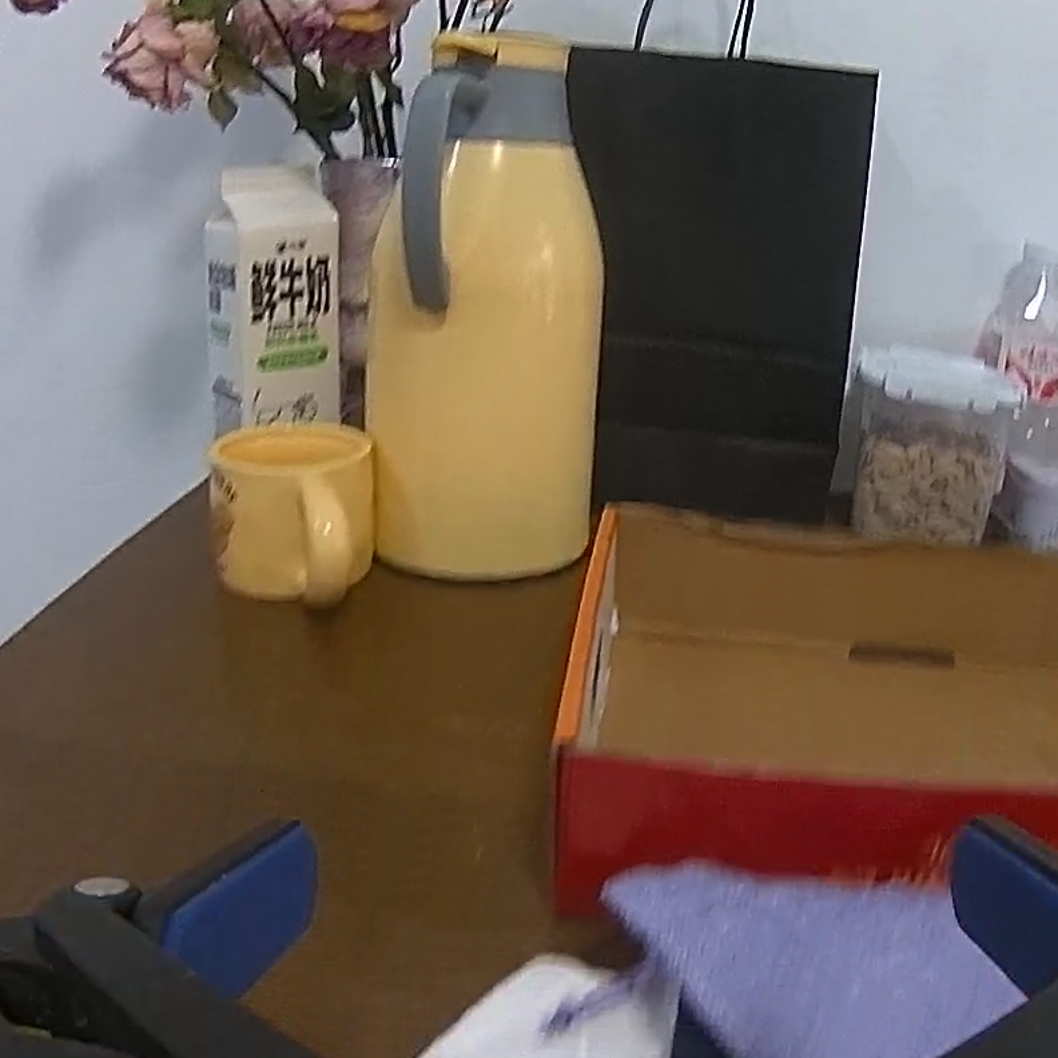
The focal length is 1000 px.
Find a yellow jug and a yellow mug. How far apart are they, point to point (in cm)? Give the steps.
Yellow jug: at (490, 269), depth ≈ 51.5 cm
Yellow mug: at (290, 486), depth ≈ 50.3 cm
Offset across the image ≈ 15.7 cm
Depth offset = 51.5 − 50.3 = 1.2 cm
Distance = √(offset across the image² + depth offset²) = √(15.7² + 1.2²) = 15.7 cm
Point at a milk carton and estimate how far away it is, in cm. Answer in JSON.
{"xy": [275, 239], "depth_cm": 58.5}
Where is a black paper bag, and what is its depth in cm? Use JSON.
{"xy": [727, 166], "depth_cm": 62.4}
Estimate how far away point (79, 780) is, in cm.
36.4
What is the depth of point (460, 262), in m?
0.509
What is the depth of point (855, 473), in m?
0.695
